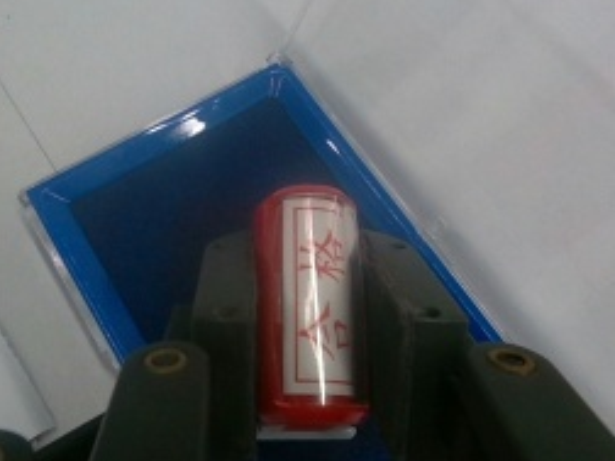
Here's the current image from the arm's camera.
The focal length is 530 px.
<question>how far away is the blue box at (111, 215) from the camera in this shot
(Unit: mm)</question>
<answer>135 millimeters</answer>
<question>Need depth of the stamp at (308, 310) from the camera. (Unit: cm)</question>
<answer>8.8 centimeters</answer>
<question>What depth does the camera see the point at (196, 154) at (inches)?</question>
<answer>5.7 inches</answer>
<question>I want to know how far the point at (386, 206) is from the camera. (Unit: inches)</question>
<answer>5.7 inches</answer>
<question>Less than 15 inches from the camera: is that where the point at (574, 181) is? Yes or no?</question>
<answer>Yes</answer>
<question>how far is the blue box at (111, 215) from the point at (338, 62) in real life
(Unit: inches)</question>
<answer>3.7 inches</answer>
